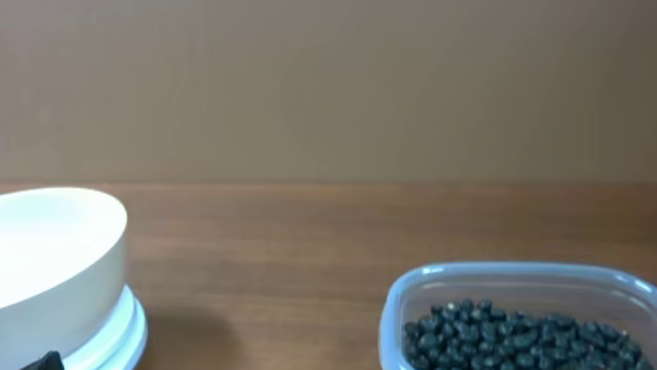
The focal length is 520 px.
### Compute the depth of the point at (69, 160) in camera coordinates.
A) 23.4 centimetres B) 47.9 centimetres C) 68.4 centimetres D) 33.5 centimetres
C

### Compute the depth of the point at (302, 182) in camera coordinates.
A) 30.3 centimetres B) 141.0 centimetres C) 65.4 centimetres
C

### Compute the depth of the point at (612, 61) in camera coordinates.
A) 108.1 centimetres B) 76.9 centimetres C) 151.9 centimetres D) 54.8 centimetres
D

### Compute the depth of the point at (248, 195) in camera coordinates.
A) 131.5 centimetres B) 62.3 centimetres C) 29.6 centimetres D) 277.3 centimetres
B

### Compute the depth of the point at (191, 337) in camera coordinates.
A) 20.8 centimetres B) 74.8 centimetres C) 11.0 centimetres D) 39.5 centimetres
D

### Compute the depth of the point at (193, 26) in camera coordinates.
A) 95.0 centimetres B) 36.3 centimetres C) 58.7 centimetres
C

